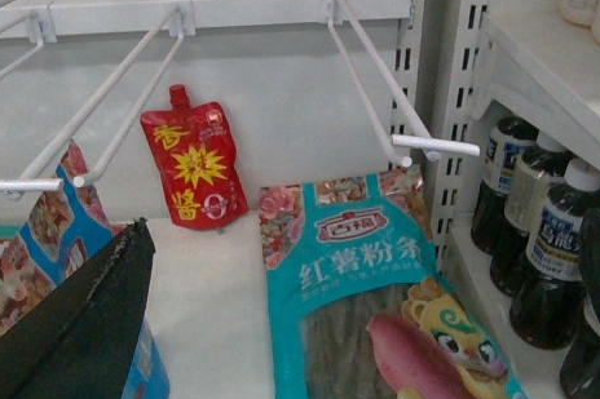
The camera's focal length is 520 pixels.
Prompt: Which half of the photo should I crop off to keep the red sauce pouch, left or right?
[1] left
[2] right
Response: 2

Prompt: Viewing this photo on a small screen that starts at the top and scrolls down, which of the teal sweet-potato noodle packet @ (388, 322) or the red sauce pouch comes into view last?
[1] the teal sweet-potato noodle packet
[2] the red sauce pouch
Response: 1

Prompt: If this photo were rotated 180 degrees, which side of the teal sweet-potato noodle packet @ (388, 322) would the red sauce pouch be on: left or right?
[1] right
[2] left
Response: 1

